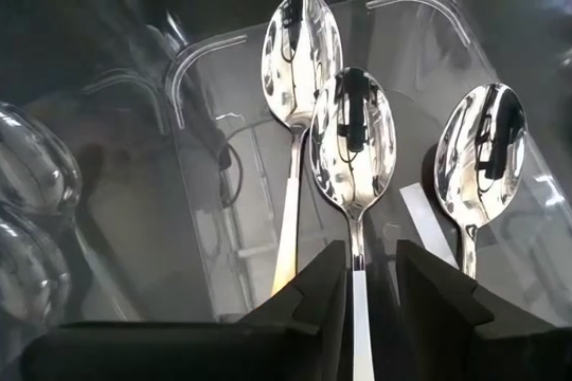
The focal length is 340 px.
**how far sideways is the silver spoon handle near 357,239 from the tool tip
I need it in inches. Answer in JSON. Count left as positive.**
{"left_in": 0.1}

**How far does the hand need to go straight ahead to be even with the silver spoon handle near 357,239? I need it in inches. Answer in JSON.**
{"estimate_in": 0.8}

